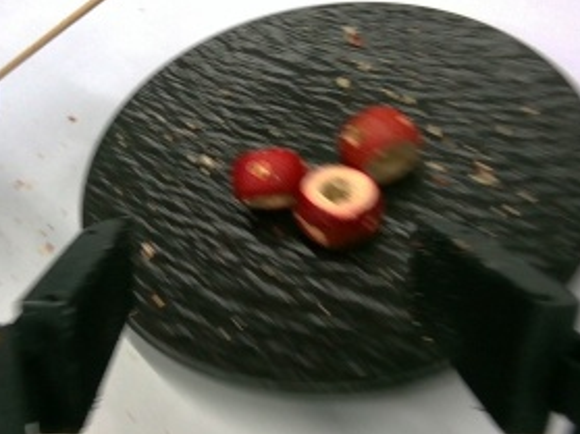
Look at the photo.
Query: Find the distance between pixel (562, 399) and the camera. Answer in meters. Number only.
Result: 0.072
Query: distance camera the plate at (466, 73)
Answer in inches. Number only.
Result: 8.4
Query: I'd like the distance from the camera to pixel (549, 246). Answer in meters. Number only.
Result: 0.155
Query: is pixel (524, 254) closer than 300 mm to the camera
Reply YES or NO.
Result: YES
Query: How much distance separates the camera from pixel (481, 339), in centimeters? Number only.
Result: 8.0
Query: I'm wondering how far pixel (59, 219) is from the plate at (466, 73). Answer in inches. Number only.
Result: 8.2
